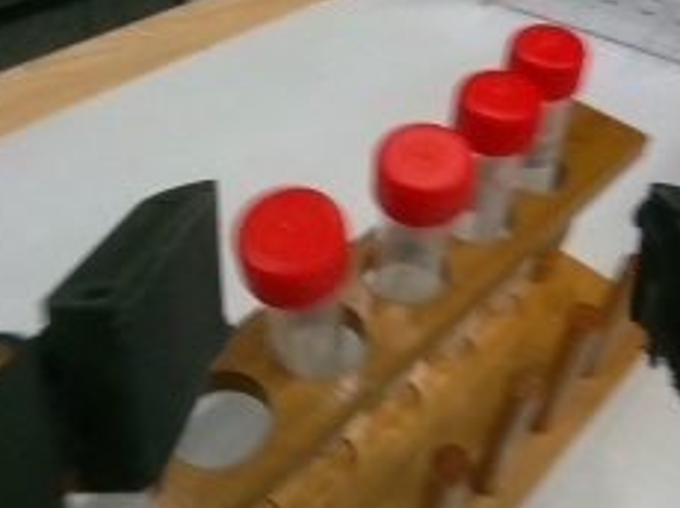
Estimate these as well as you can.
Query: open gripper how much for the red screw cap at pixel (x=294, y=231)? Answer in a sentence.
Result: Measured across, the red screw cap at pixel (x=294, y=231) comes to 20 mm.
